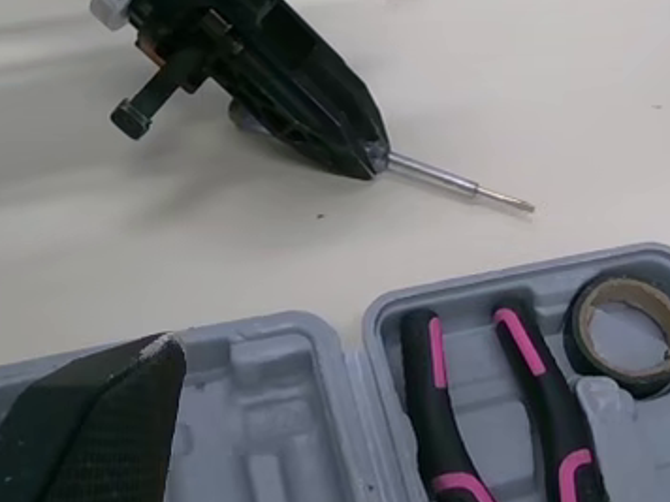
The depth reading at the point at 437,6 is 0.361 m.
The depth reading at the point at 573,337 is 0.235 m.
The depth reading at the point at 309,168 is 0.302 m.
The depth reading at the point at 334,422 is 0.216 m.
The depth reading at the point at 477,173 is 0.298 m.
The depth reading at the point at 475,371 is 0.234 m.
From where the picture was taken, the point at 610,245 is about 0.275 m away.
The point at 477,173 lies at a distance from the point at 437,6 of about 0.107 m.
